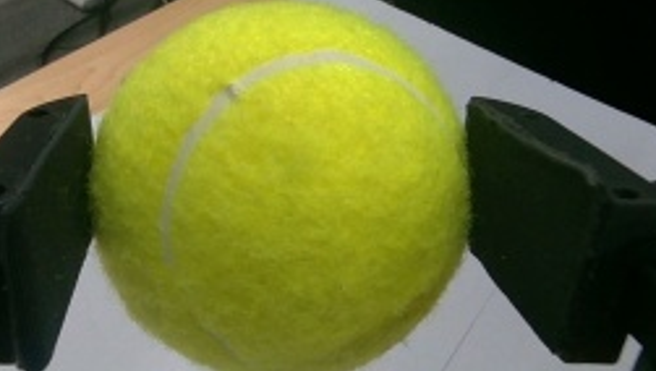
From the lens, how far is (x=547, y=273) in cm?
8.7

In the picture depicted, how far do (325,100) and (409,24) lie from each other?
1.760 ft

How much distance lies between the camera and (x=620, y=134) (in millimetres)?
511

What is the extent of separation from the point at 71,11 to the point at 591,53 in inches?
55.08

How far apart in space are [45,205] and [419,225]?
5.1 cm

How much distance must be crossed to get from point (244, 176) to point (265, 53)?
0.054ft

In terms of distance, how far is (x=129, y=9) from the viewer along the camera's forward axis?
1694 millimetres

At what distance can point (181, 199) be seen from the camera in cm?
6.8

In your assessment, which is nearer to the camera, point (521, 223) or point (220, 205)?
point (220, 205)

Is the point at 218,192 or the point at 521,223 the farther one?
the point at 521,223

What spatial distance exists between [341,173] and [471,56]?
20.48 inches

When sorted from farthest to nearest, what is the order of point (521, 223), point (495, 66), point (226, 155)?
1. point (495, 66)
2. point (521, 223)
3. point (226, 155)

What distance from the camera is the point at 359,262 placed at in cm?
7.2

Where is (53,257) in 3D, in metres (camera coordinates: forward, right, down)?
(0.078, -0.040, 0.011)

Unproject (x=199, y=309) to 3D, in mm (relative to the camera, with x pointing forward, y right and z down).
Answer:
(72, -17, 16)

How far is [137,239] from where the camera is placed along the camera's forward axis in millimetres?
73

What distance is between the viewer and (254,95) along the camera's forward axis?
0.222ft

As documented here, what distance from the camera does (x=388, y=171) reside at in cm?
7.2

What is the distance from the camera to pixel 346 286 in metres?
0.07

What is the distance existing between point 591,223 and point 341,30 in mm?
41

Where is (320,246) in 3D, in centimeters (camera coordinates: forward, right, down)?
(6.9, -0.1, 0.7)

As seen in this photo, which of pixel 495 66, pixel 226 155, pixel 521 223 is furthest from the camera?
pixel 495 66

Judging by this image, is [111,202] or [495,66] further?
[495,66]
